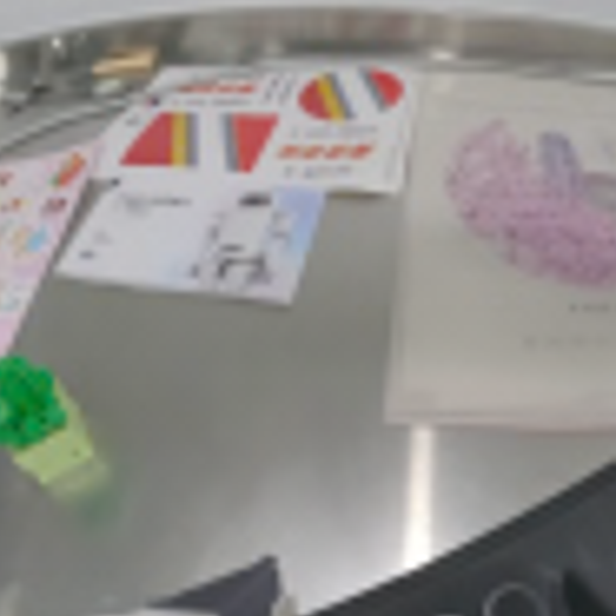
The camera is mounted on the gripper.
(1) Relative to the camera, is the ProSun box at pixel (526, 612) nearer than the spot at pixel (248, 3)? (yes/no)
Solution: yes
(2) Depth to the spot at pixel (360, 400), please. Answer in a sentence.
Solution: The z-distance from the camera to the spot at pixel (360, 400) is 24.7 centimetres.
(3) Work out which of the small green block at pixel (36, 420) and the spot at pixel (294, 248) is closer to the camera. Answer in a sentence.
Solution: Of the small green block at pixel (36, 420) and the spot at pixel (294, 248), the camera is closer to the small green block at pixel (36, 420).
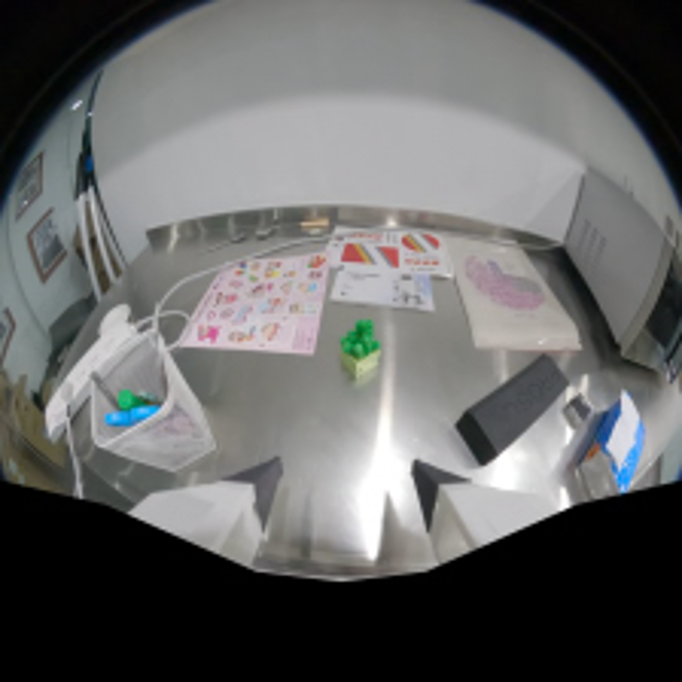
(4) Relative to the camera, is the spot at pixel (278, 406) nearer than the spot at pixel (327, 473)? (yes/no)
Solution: no
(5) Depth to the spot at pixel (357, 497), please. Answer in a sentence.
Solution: The z-distance from the camera to the spot at pixel (357, 497) is 21.0 centimetres.
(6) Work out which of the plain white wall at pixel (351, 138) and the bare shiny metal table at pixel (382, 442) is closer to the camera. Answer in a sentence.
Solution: Of the plain white wall at pixel (351, 138) and the bare shiny metal table at pixel (382, 442), the camera is closer to the bare shiny metal table.
